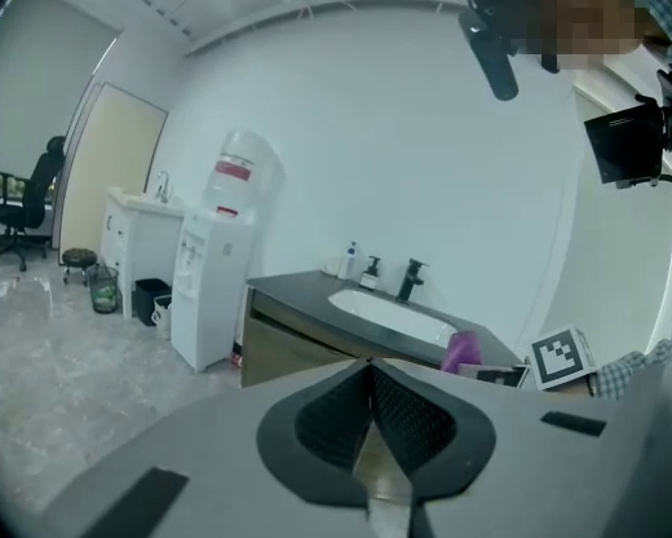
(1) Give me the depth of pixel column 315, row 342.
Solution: approximately 45.9 centimeters
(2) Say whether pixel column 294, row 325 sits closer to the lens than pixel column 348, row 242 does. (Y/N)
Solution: Y
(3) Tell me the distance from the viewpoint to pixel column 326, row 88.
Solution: approximately 89.5 centimeters
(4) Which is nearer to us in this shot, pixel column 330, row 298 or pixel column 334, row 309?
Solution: pixel column 334, row 309
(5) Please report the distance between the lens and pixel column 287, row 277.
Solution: approximately 65.4 centimeters
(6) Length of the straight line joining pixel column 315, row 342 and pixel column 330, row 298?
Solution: approximately 16.7 centimeters
